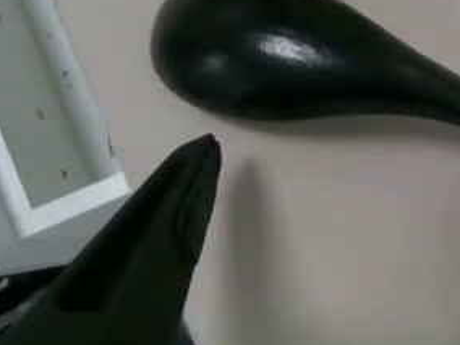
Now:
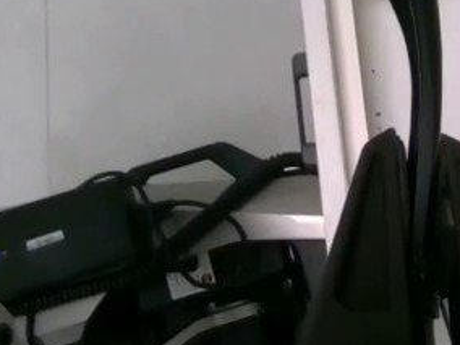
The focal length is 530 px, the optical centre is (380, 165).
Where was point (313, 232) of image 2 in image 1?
[81, 204]
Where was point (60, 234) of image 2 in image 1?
out of view
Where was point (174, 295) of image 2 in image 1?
out of view
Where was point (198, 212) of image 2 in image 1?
out of view
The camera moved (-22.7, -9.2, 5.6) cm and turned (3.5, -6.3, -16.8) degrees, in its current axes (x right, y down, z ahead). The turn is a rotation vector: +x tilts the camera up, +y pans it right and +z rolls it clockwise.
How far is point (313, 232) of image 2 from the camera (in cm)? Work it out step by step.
Same point in image 1: (81, 204)
Lens distortion: small
Corrected for the turn = (81, 204) rotated by (-3.5, 6.3, 16.8) degrees = (149, 158)
Parallax in x = 149 − 313 = -164 px
Pixels from centre = 149 − 380 = -231 px
Depth = (focal length × move right − pixels from centre × move ahead) / parallax = (530 × (-22.7) − (-231) × 5.6) / (-164) = (-12031 − (-1293.6)) / (-164) = -10737.4 / (-164) = 65.5 cm
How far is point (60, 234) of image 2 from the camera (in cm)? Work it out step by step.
Same point in image 1: out of view, so can't triangulate
Estimated depth ≈ 58.2 cm
